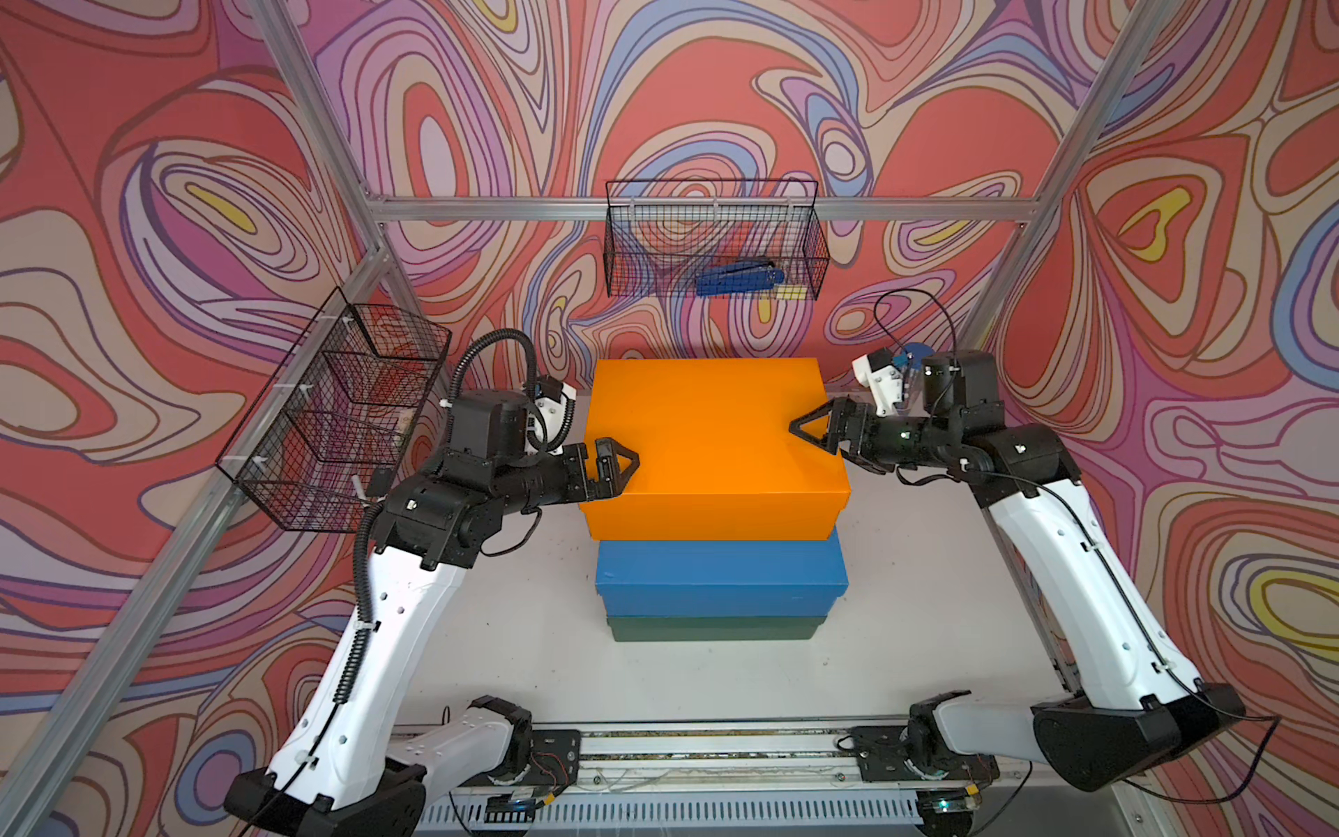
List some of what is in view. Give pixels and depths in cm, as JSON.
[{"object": "green shoebox", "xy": [648, 628], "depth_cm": 79.6}, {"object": "blue stapler in basket", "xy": [765, 276], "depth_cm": 87.9}]
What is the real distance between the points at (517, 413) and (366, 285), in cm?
59.6
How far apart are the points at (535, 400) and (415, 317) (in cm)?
42.0
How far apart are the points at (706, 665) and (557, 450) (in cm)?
49.4
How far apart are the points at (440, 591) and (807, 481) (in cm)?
41.7
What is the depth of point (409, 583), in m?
0.400
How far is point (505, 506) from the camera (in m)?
0.472
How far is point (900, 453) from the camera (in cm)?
57.4
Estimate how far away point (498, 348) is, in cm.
117.4
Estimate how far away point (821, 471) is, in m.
0.633
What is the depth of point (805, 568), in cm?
68.8
